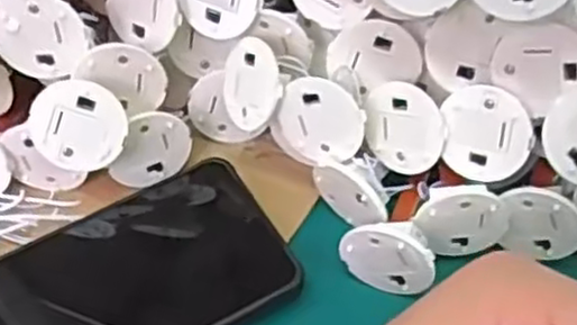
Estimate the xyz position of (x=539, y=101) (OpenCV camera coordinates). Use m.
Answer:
(0.097, -0.023, 0.306)

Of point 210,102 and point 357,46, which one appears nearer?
point 357,46

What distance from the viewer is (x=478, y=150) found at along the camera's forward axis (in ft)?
1.04

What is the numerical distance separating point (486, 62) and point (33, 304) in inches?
37.58

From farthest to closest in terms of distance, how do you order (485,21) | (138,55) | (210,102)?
(210,102)
(138,55)
(485,21)

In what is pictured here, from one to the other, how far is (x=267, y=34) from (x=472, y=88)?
0.09 metres

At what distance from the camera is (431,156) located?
0.32m

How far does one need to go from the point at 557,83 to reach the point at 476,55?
3.3 centimetres

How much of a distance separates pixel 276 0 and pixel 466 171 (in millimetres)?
110

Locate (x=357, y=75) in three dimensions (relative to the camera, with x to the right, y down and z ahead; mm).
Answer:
(29, -36, 334)

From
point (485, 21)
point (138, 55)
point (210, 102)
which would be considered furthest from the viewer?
point (210, 102)

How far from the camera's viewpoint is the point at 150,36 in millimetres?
352

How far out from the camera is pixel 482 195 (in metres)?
0.31

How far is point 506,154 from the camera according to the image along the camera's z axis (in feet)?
1.03

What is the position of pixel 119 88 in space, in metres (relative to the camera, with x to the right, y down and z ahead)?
(-0.072, -0.031, 0.340)

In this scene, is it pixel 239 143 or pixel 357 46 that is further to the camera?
pixel 239 143

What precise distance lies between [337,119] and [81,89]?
0.10 meters

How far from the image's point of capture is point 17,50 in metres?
0.34

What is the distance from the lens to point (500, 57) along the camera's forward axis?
0.31 meters

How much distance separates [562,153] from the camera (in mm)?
298

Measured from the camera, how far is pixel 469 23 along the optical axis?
304 millimetres

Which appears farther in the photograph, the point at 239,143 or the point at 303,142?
the point at 239,143
